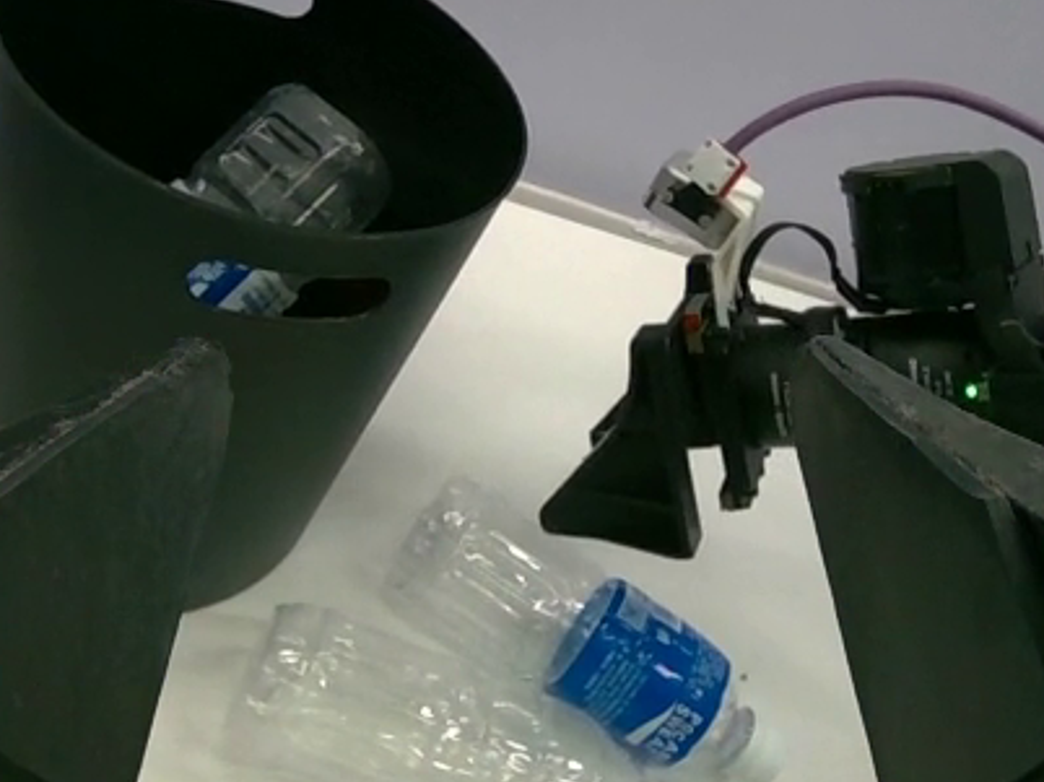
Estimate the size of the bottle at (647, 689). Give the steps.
Actual span: about 21.6 cm
Edges: (412, 531), (776, 776)
Apparent span = sqrt((776 - 412)^2 + (776 - 531)^2) = 439 px
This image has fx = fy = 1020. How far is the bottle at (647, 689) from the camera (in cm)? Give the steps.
Distance = focal length * actual span / apparent span = 1020 * 21.6 / 439 = 50.2 cm
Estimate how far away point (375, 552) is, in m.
0.52
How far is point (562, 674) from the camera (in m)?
0.48
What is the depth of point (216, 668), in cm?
44.1
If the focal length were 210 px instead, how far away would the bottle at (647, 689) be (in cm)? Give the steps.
Distance = focal length * actual span / apparent span = 210 * 21.6 / 439 = 10.3 cm
